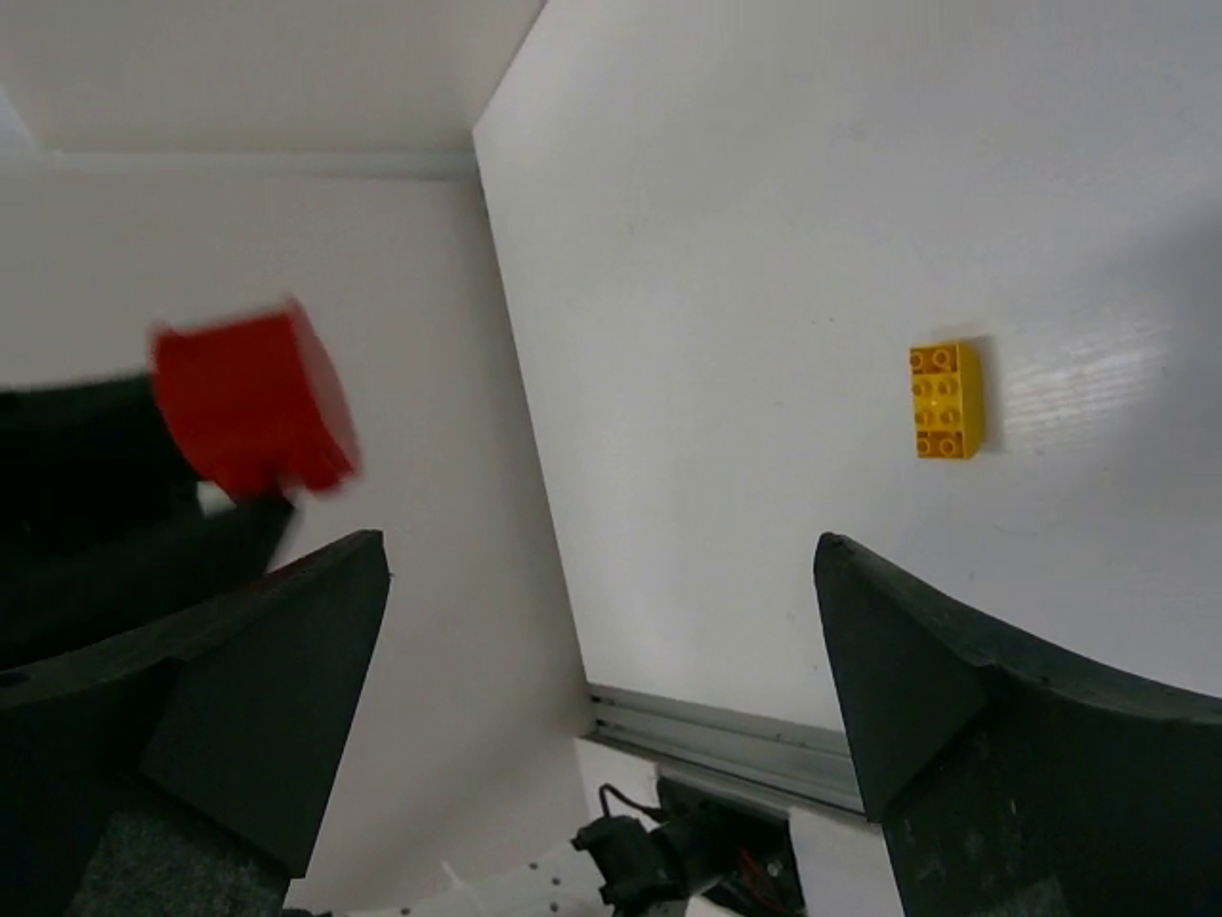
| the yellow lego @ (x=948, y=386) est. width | 3.5 centimeters |
